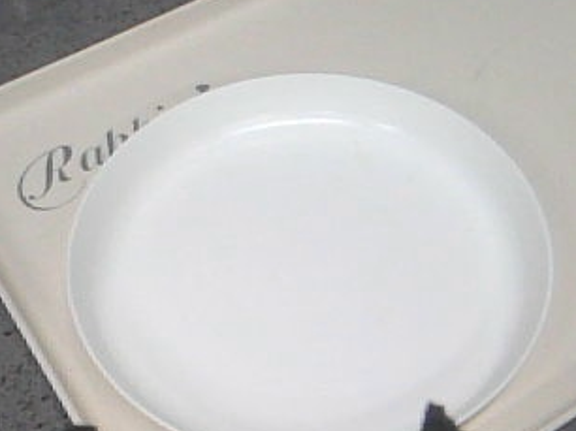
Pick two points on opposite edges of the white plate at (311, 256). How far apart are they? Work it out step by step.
Physical size ≈ 18.2 cm
Opposite edges: (68, 269), (550, 269)
Size in the image = 550 - 68 = 482 px
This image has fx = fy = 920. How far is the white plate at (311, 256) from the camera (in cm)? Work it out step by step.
Distance from the camera = focal length × physical size / size in the image = 920 × 18.2 / 482 = 34.7 cm
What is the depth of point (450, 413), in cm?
32.4
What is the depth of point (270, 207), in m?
0.384
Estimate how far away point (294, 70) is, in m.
0.435
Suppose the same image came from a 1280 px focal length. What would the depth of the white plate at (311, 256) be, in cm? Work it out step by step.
Distance from the camera = focal length × physical size / size in the image = 1280 × 18.2 / 482 = 48.3 cm
